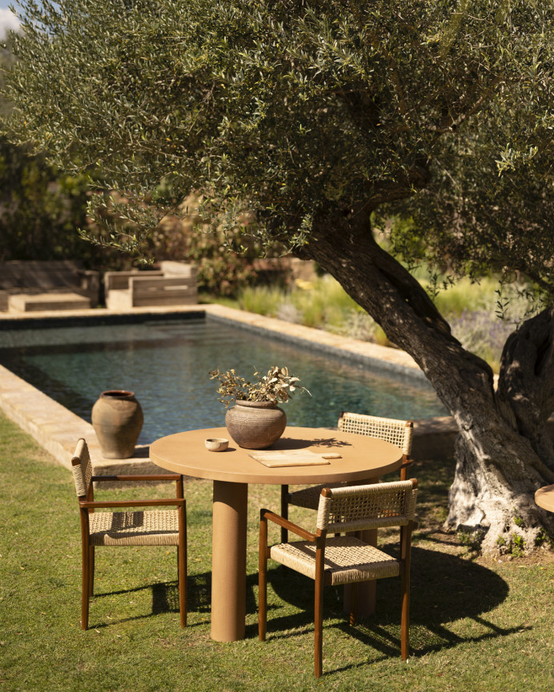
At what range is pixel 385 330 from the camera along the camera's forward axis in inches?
227

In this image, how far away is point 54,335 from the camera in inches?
656

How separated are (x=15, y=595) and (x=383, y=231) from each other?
385cm

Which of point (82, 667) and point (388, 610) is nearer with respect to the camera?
point (82, 667)

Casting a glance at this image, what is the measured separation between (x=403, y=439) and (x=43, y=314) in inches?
544

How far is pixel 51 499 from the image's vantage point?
646 cm

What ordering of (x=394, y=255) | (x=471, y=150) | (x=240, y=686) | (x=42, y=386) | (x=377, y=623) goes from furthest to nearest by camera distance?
1. (x=42, y=386)
2. (x=394, y=255)
3. (x=471, y=150)
4. (x=377, y=623)
5. (x=240, y=686)

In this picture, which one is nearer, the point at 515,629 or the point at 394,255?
the point at 515,629

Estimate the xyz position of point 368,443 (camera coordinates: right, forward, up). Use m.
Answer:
(0.55, 4.99, -0.59)

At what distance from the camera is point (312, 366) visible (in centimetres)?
1336

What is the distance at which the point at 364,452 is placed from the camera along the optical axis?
15.5 feet

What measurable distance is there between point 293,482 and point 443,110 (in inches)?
98.3

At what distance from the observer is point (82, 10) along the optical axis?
5371 millimetres

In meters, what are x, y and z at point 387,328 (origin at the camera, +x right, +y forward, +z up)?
(0.77, 5.76, 0.12)

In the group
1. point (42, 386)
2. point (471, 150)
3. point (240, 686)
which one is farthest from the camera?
point (42, 386)

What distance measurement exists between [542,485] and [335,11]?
331 centimetres

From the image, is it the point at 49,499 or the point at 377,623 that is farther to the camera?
the point at 49,499

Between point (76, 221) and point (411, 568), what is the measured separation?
17200mm

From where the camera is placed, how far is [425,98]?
483cm

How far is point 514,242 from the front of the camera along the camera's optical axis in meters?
5.86

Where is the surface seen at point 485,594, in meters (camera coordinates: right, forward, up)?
(1.24, 4.94, -1.47)

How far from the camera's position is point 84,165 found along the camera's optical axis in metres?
5.24

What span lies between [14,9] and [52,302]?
13280mm
